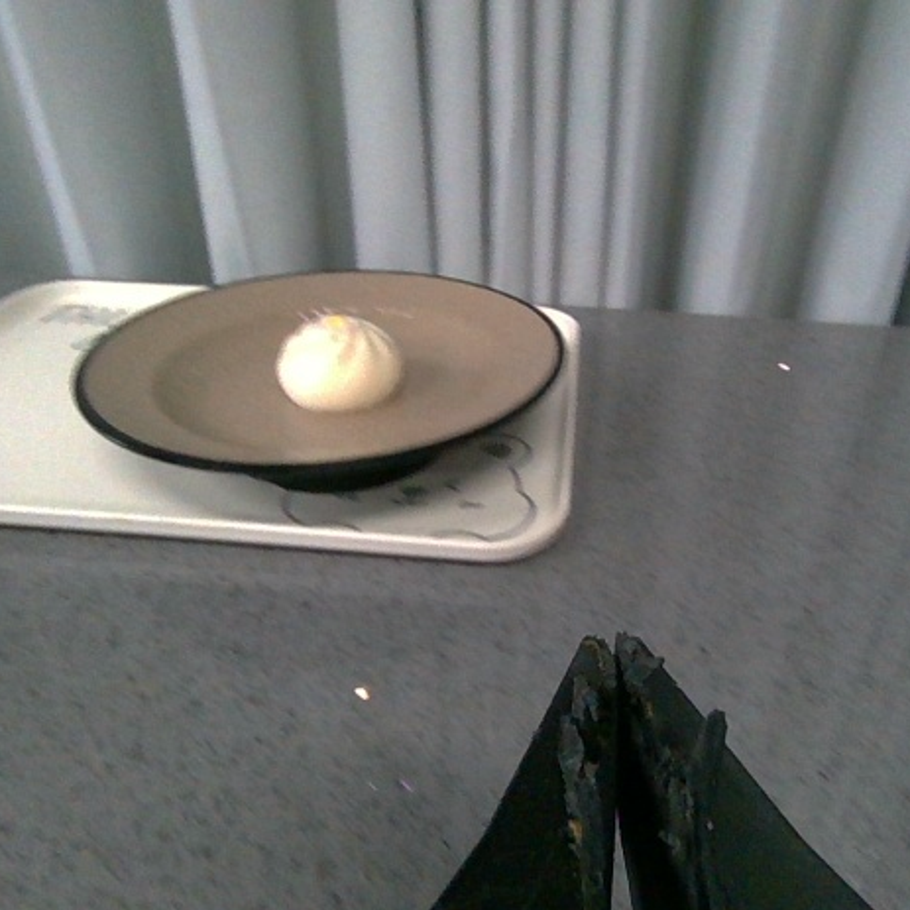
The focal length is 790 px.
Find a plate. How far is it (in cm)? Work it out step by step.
Location: (177, 384)
Edges: (75, 380), (551, 380)
Size in pixels = 551 - 75 = 476 px
Physical size ~ 21.1 cm
Distance from the camera = focal length * physical size / size in pixels = 790 * 21.1 / 476 = 35.0 cm
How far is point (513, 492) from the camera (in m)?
0.37
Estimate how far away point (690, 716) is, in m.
0.08
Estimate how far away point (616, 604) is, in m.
0.31
